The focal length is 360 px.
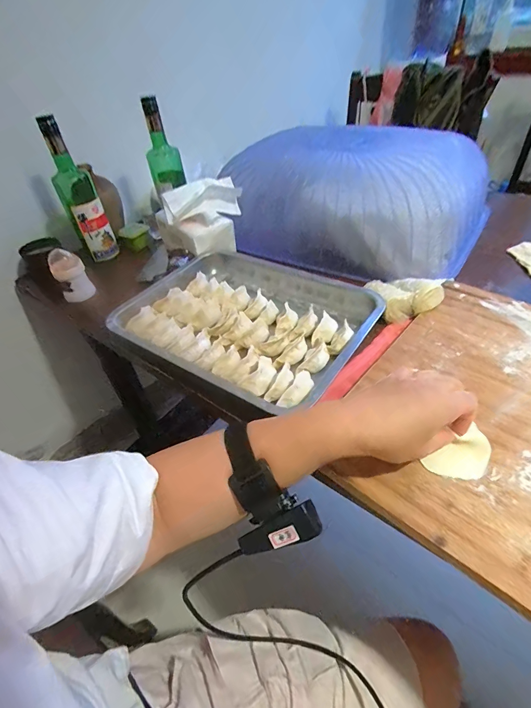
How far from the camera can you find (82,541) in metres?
0.222

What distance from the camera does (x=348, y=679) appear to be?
1.345ft

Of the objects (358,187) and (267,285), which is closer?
(358,187)

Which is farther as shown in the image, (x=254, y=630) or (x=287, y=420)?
(x=254, y=630)

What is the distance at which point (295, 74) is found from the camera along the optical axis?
1.468m

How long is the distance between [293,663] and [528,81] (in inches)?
75.90

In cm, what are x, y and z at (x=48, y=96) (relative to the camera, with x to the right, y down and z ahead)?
(-30.0, -35.6, 49.3)

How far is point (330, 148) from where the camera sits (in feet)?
2.143

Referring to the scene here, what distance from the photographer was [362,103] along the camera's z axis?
3.957ft

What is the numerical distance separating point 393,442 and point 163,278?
49.1 cm

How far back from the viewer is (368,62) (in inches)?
63.72

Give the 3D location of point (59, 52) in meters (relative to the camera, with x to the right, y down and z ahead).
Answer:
(-0.243, -0.355, 0.421)

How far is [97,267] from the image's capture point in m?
0.782

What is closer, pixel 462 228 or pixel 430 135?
pixel 462 228

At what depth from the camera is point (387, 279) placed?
599 mm

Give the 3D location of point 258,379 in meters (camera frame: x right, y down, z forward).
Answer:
(-0.008, 0.032, 0.451)

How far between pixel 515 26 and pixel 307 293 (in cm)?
163.2

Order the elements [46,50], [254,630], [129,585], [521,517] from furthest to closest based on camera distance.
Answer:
1. [129,585]
2. [254,630]
3. [46,50]
4. [521,517]

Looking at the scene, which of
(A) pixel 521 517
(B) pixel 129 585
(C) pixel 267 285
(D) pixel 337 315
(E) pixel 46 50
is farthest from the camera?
(B) pixel 129 585

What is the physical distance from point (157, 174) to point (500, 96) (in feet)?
4.992

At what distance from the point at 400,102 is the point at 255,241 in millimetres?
835

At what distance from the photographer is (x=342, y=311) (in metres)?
0.575

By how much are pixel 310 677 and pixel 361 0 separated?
199.9 centimetres
